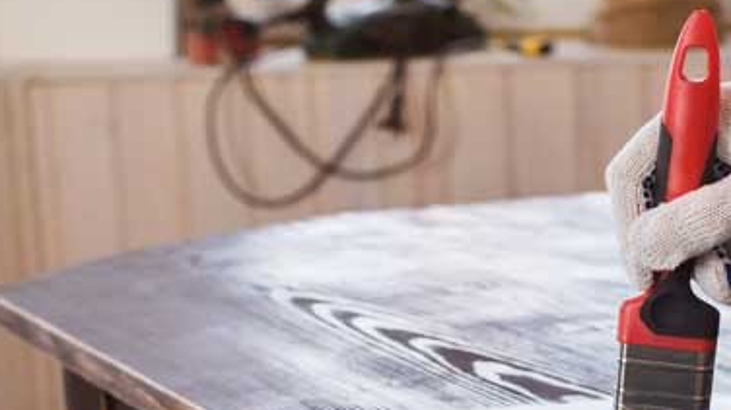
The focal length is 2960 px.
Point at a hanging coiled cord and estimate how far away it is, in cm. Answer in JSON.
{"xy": [345, 142], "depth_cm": 299.6}
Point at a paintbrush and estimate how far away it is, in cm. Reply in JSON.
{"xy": [669, 321], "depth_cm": 148.8}
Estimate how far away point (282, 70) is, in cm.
297.0
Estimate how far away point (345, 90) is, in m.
2.980
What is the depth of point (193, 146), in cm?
298.1
